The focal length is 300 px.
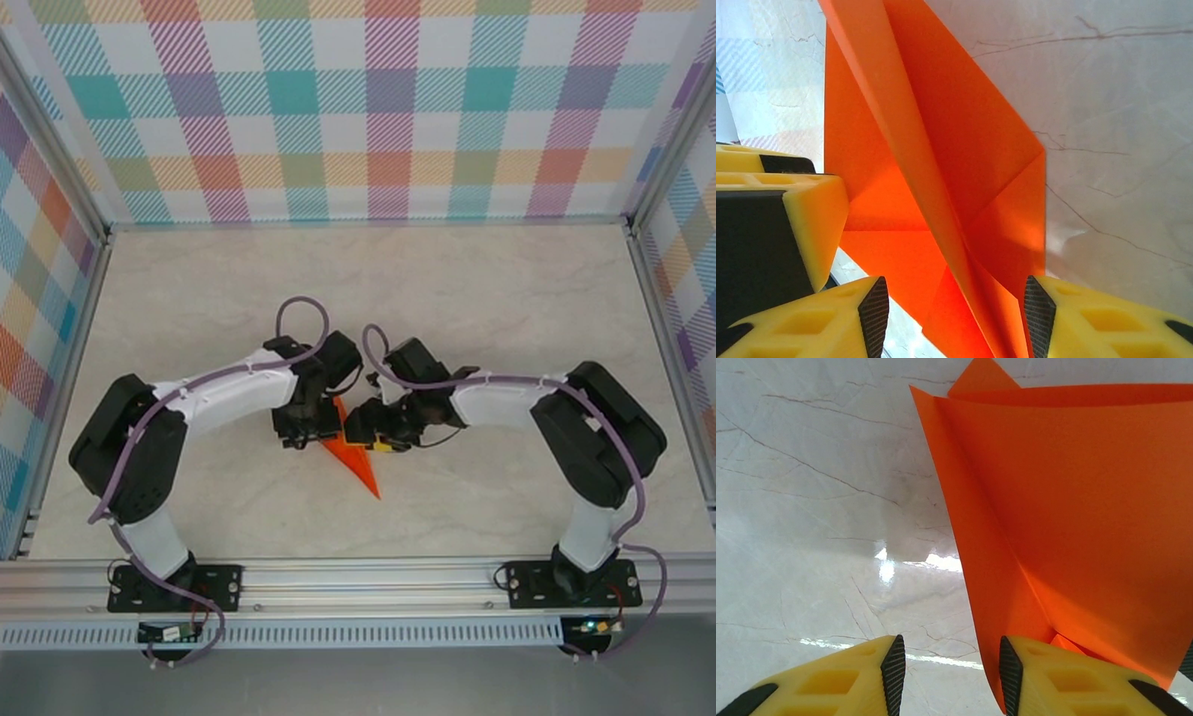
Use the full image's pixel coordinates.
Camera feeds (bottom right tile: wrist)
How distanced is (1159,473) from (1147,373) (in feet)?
0.103

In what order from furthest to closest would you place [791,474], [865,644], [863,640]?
[863,640] > [791,474] > [865,644]

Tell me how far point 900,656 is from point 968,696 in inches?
2.94

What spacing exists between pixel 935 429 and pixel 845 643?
10.3cm

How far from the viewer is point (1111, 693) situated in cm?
6.0

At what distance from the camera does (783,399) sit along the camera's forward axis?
0.316 ft

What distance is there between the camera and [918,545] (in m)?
0.117

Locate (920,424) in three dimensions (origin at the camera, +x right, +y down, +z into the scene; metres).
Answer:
(-0.011, -0.038, 0.100)

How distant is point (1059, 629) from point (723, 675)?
6.41 inches

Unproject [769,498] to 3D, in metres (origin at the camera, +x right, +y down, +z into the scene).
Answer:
(-0.069, -0.014, 0.110)

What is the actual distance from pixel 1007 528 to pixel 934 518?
27 millimetres

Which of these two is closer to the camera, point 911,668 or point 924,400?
point 924,400

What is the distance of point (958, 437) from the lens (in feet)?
0.325

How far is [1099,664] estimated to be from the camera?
0.232ft

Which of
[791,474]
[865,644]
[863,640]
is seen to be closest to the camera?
[865,644]

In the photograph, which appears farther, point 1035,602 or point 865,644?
point 1035,602

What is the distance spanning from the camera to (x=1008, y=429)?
0.311 feet

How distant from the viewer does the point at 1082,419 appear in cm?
9.1

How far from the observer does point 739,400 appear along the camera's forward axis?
9.6 cm

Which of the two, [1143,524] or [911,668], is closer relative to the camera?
[1143,524]

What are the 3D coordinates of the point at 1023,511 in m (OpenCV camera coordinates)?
(0.024, -0.009, 0.106)

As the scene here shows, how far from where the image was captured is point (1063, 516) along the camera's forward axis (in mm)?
104
